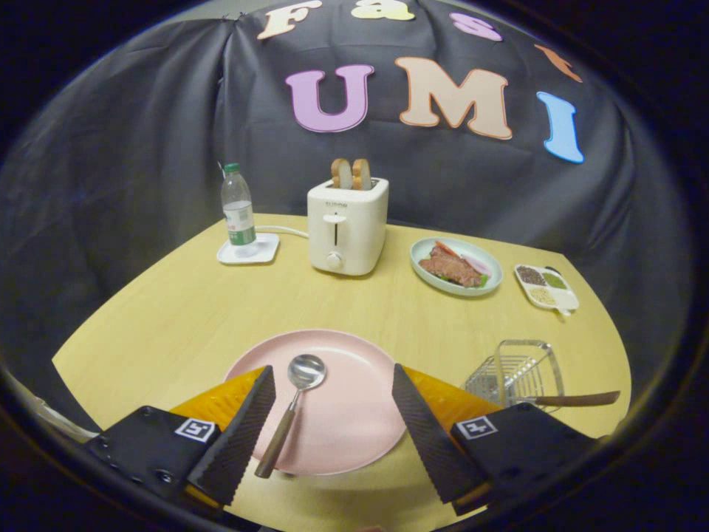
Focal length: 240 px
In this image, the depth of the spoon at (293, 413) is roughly 19.2cm.
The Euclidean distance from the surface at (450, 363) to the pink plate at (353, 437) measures 17.1cm.
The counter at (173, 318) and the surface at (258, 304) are 16.1cm apart.
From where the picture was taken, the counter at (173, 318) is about 31.6cm away.
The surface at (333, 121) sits 62.2cm from the camera.
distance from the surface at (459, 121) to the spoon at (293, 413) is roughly 81.9cm
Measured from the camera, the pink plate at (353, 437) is 18.6cm away.
